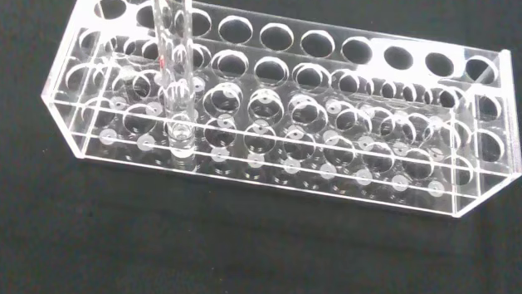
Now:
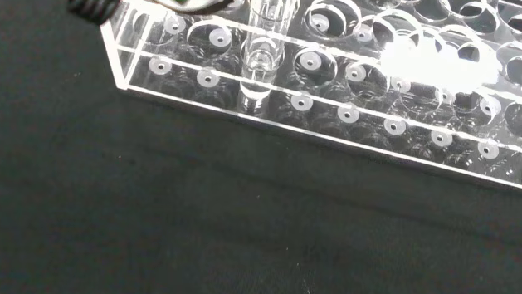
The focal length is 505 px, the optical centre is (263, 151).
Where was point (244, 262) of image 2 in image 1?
[179, 282]
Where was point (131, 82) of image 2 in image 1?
[86, 153]
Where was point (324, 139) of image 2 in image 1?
[238, 182]
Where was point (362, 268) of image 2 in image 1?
[268, 278]
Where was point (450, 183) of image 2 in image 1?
[334, 207]
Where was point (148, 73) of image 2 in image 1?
[100, 145]
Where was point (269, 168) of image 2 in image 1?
[196, 208]
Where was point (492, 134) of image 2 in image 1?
[362, 167]
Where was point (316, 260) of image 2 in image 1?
[234, 275]
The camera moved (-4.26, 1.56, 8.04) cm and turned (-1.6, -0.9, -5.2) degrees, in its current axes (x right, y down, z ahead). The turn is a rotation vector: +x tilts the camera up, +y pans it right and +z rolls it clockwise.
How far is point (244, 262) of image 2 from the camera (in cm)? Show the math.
Same point in image 1: (179, 282)
Lens distortion: small
Without the rotation = (179, 282) rotated by (1.6, 0.9, 5.2) degrees = (177, 259)
Parallax in x = 177 - 244 = -67 px
Pixels from centre = 177 - 263 = -86 px
Depth = (focal length * move right - pixels from centre * move ahead) / parallax = (505 * (-4.26) - (-86) * 8.04) / (-67) = (-2151.3 - (-691.44)) / (-67) = -1459.86 / (-67) = 21.8 cm
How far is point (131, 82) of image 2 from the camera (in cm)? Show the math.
Same point in image 1: (86, 153)
Lens distortion: small
Without the rotation = (86, 153) rotated by (1.6, 0.9, 5.2) degrees = (96, 123)
Parallax in y = 123 - 82 = 41 px
Pixels from centre = 123 - 151 = -28 px
Depth = (focal length * move down - pixels from centre * move ahead) / parallax = (505 * 1.56 - (-28) * 8.04) / 41 = (787.8 - (-225.12)) / 41 = 1012.92 / 41 = 24.7 cm
